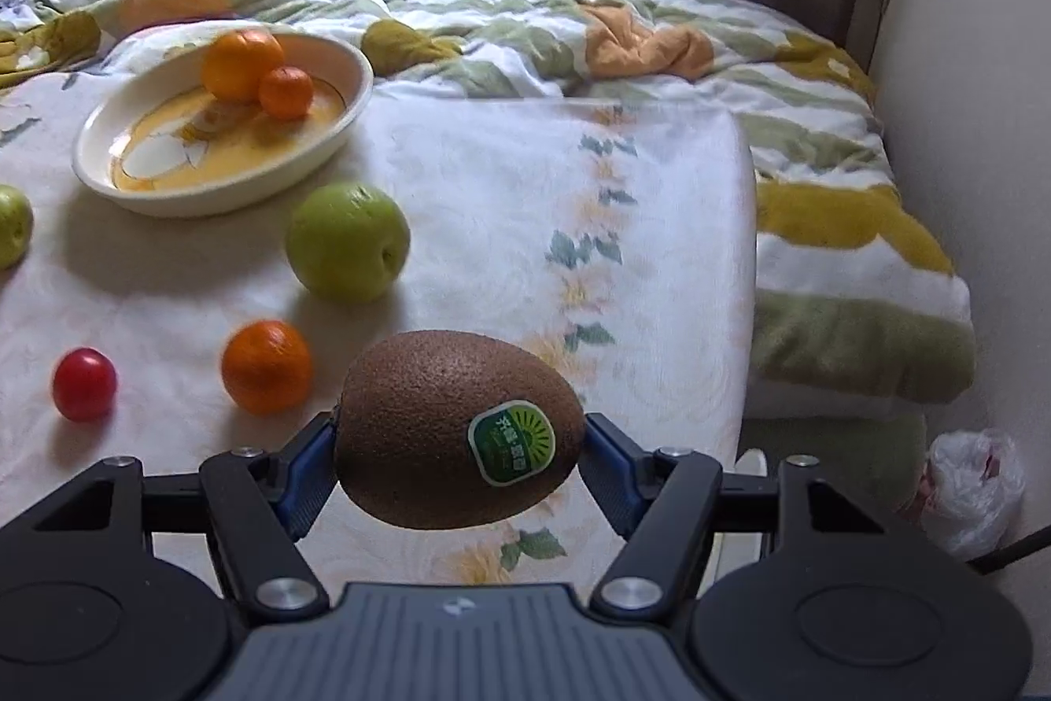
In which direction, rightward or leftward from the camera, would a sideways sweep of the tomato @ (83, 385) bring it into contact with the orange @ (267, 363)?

rightward

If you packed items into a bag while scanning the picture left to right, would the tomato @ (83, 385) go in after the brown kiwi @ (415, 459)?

no

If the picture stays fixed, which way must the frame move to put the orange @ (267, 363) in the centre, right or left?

left

